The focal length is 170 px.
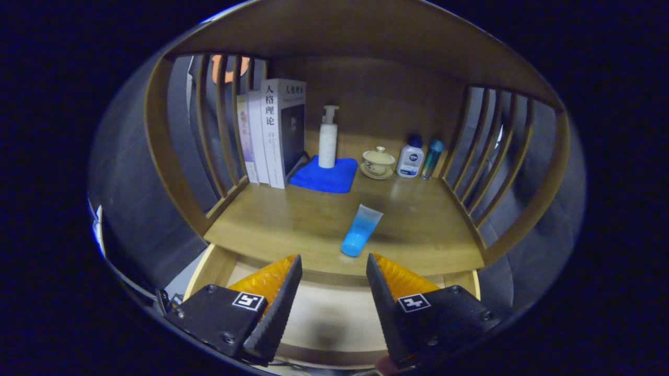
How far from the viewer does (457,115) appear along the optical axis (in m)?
0.30

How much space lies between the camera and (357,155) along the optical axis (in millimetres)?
427

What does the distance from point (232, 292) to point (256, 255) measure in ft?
0.52

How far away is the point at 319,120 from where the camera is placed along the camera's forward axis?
36.7 cm

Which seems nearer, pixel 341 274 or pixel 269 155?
pixel 341 274

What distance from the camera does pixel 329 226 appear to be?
10.69 inches

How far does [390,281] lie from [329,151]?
33.2 cm

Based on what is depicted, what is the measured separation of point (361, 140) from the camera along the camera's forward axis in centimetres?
39.3

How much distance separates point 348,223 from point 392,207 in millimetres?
105

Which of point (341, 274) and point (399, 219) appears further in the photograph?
point (399, 219)

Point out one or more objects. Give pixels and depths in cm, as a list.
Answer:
- blue tube [361,231]: 22.6 cm
- teal bottle [431,158]: 39.1 cm
- wooden countertop [283,219]: 27.0 cm
- blue cloth [324,175]: 38.0 cm
- white pump bottle [328,139]: 35.2 cm
- lidded teacup [378,161]: 36.5 cm

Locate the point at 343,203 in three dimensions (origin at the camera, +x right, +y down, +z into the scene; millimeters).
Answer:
(7, 29, 323)

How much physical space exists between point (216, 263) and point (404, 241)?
0.33 metres

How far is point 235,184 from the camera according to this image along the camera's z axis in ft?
1.00

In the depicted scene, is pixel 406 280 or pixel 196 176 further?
pixel 196 176

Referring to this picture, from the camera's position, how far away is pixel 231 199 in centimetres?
28.8

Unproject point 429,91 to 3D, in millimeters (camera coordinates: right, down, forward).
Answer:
(211, -265, 280)

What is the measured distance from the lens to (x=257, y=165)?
31.4cm
